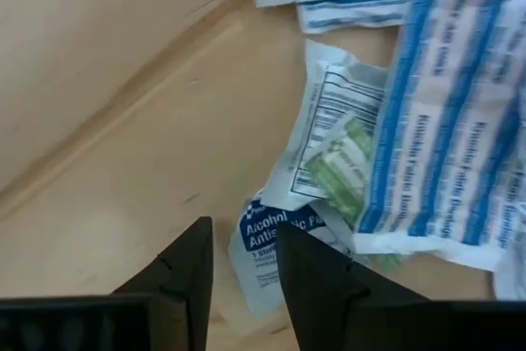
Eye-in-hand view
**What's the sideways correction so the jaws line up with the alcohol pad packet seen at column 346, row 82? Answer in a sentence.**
Laterally, the alcohol pad packet seen at column 346, row 82 lies away from the gripper tips by 3 cm right.

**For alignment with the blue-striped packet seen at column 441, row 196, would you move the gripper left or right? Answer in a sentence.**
The side of the gripper that the blue-striped packet seen at column 441, row 196 is on is the right.

